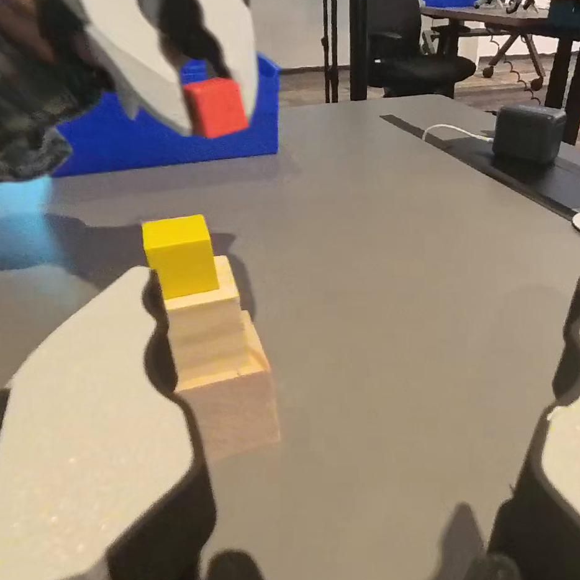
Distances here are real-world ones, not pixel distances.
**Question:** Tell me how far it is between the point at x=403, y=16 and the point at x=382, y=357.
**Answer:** about 288.9 centimeters

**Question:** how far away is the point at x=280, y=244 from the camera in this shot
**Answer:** about 44.8 centimeters

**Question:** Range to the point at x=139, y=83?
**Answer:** about 22.8 centimeters

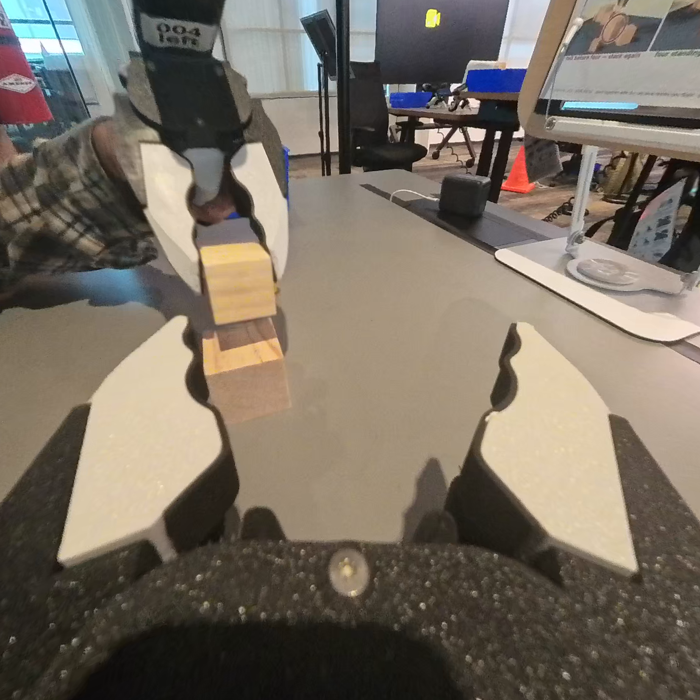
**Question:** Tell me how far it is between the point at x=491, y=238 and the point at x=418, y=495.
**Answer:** about 43.9 centimeters

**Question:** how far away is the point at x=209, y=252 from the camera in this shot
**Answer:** about 21.0 centimeters

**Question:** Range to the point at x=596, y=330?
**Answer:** about 33.1 centimeters

